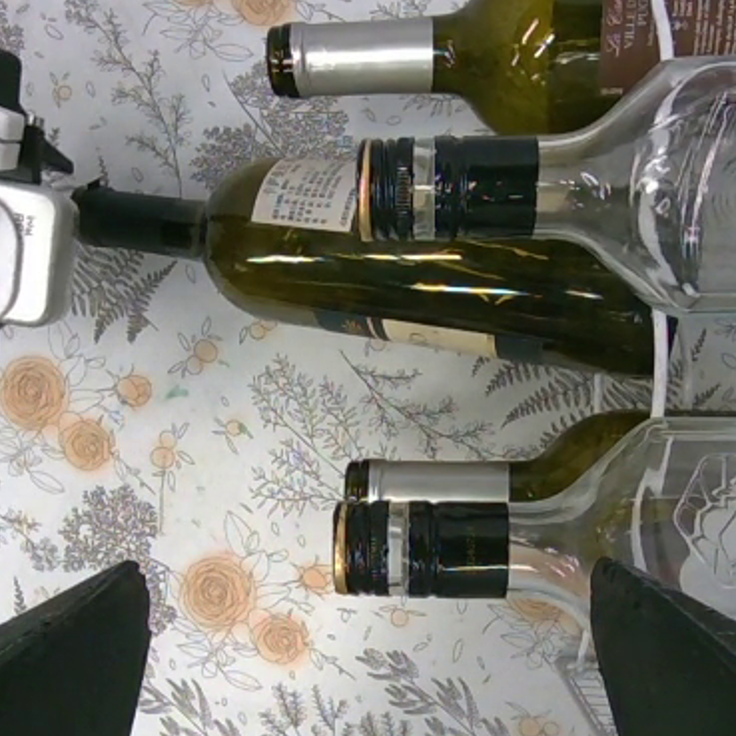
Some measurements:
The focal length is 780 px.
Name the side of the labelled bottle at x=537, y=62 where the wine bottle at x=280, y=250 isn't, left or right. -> right
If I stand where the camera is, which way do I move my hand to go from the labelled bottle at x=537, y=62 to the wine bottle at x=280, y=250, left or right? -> left
